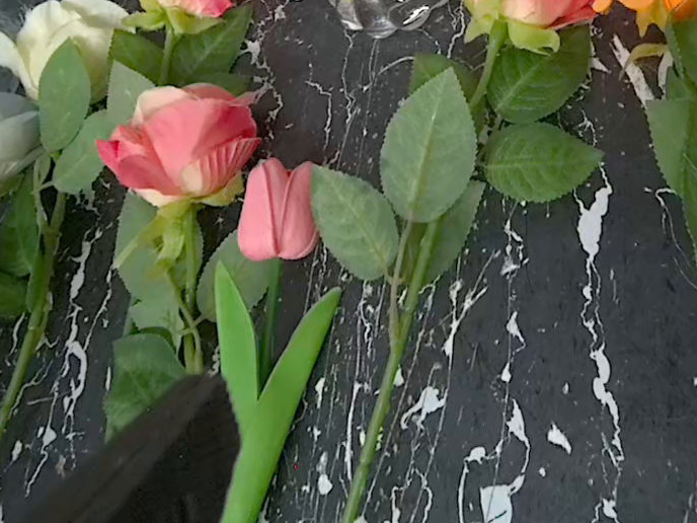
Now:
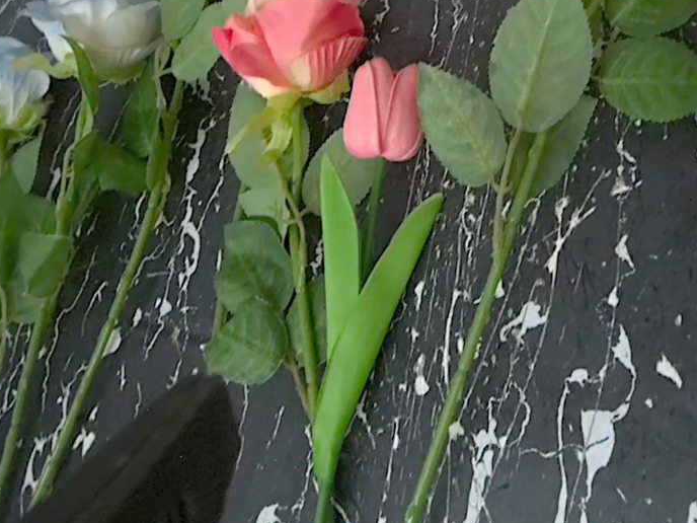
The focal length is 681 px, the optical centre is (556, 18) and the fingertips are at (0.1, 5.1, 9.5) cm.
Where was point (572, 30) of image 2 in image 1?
[456, 123]
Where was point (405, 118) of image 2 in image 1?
[300, 217]
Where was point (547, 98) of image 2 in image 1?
[436, 189]
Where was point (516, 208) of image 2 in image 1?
[411, 296]
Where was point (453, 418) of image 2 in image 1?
[356, 514]
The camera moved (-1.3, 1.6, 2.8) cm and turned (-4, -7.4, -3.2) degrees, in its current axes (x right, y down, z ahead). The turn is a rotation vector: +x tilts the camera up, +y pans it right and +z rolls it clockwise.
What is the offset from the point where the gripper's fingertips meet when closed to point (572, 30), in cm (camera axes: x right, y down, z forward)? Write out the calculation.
Same point in image 1: (456, 123)
Lens distortion: small, but non-square pixels can throw off triangulation
Estimated depth ≈ 28.4 cm
Right of the camera = (x − centre x) × depth / focal length = (572 − 556) × 28.4 / 681 = 0.7 cm
Down from the camera = (y − centre y) × depth / focal length = (30 − 18) × 28.4 / 681 = 0.5 cm
From the fingertips = (right, down, depth) − fingertips = (0.7, 0.5, 28.4) − (0.1, 5.1, 9.5) = (0.6, -4.6, 18.9) cm
Would the fingertips close on that exact spot? no
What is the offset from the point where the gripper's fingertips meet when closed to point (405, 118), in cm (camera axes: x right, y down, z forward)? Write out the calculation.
Same point in image 1: (300, 217)
Lens distortion: small, but non-square pixels can throw off triangulation
Estimated depth ≈ 32.2 cm
Right of the camera ≈ -7.1 cm
Down from the camera ≈ 4.4 cm
From the fingertips = (right, down, depth) − fingertips = (-7.1, 4.4, 32.2) − (0.1, 5.1, 9.5) = (-7.2, -0.7, 22.7) cm
Would the fingertips close on that exact spot? no
